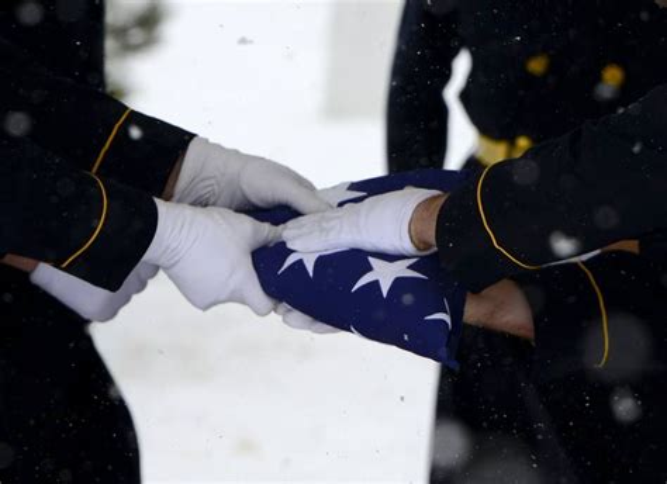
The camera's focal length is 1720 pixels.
Can you estimate how far the folded american flag seen at (370, 280) is from the white glove seen at (360, 225)? Roughly is fine. Write numbers in words.
=> Eight centimetres
How far back from the lens is the folded american flag seen at (370, 280)? Roughly is fine. Write numbers in words.
=> One hundred ninety-seven centimetres
If I'm looking through this camera, how far away is the white glove seen at (360, 225)? Roughly is fine. Write numbers in words.
=> Two hundred one centimetres
